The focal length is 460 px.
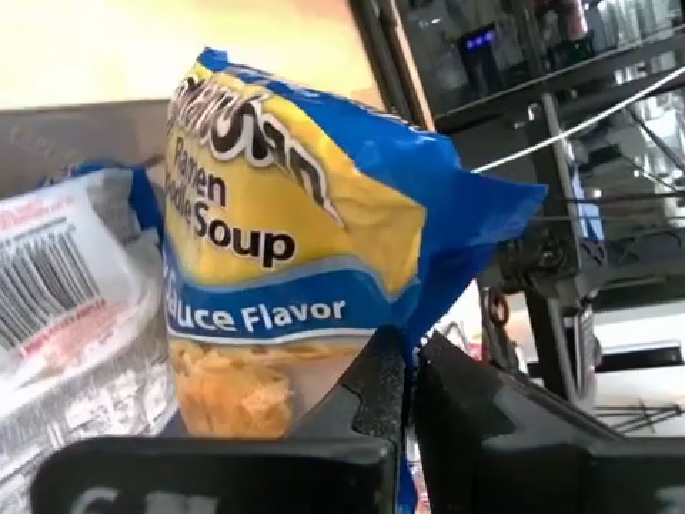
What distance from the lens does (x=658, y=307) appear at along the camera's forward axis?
3162 millimetres

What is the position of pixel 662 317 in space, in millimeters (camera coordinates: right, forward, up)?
(2225, 3094, -420)

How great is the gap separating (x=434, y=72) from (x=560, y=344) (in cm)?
280.0

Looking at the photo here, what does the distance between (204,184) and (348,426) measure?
8.6cm

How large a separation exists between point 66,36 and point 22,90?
0.04 m

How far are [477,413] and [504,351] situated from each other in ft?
2.09

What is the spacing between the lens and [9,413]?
0.382 ft

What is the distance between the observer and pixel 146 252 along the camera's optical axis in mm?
161

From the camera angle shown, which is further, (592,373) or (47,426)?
(592,373)

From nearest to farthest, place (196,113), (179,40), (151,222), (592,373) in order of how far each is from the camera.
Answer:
(196,113), (151,222), (179,40), (592,373)

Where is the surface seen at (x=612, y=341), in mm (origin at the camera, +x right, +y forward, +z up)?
(1893, 3137, -593)

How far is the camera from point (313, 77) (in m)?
0.40

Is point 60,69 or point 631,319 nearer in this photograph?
point 60,69

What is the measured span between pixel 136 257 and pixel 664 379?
352.3cm

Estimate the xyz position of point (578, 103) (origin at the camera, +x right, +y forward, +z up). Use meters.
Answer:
(0.522, 0.997, 0.339)

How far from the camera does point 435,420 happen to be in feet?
0.25

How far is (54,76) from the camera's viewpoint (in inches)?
7.97

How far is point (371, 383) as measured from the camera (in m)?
0.07

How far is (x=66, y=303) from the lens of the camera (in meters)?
0.13

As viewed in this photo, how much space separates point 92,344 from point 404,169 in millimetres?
104

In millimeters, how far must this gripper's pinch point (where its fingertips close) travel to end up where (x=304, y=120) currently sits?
57

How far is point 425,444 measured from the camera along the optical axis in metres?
0.08

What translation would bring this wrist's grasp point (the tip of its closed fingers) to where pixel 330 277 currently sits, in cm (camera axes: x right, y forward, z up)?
(-1.7, 0.5, 1.5)

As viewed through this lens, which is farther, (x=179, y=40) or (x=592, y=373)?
(x=592, y=373)

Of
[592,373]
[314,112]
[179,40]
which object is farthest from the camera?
[592,373]

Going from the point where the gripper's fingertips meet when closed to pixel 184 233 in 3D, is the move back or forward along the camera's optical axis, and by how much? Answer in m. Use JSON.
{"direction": "forward", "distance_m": 0.023}

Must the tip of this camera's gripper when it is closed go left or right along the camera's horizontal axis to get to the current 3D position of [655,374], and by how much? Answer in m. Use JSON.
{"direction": "right", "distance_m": 2.018}
